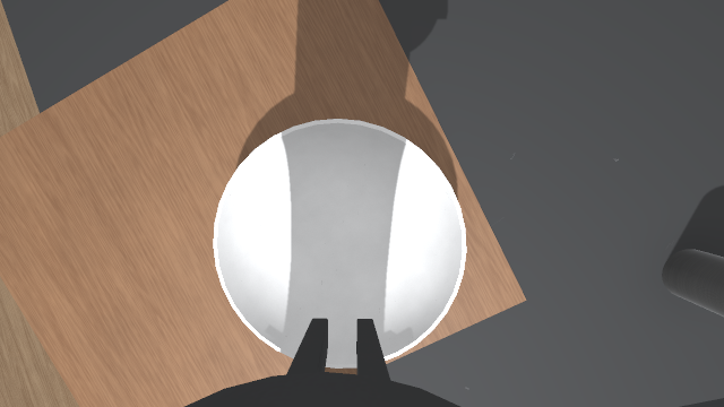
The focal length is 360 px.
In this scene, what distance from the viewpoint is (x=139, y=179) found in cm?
32.9

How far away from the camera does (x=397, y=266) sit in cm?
31.6

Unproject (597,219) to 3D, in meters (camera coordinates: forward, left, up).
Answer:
(0.311, -0.203, -0.014)

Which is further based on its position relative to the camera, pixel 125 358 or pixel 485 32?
pixel 125 358

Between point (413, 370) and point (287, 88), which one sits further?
point (413, 370)

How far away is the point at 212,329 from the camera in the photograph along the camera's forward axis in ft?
1.118

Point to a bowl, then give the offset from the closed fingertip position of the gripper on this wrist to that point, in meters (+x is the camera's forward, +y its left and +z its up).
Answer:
(339, 239), offset (0.161, 0.011, 0.026)

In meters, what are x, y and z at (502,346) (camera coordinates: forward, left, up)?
(0.328, -0.128, -0.130)

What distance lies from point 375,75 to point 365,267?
6.58 inches

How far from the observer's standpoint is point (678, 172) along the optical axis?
303 mm

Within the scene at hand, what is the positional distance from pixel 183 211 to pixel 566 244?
13.49 inches

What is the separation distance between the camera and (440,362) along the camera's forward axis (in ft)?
1.092

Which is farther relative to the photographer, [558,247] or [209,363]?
[209,363]

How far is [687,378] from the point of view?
12.65 inches

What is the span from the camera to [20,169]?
33.4 centimetres

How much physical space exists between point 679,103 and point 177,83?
1.395 feet

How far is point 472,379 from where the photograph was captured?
333mm

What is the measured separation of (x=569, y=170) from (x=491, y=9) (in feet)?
0.490
